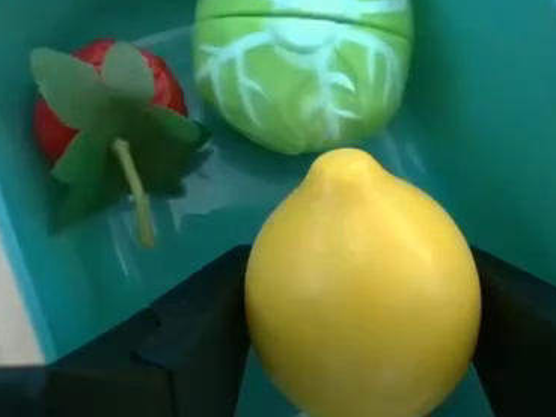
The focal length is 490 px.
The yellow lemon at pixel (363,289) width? ~4.5 centimetres
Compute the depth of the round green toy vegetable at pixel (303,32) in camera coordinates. ~9.3 centimetres
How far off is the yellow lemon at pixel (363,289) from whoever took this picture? ~8.1 centimetres
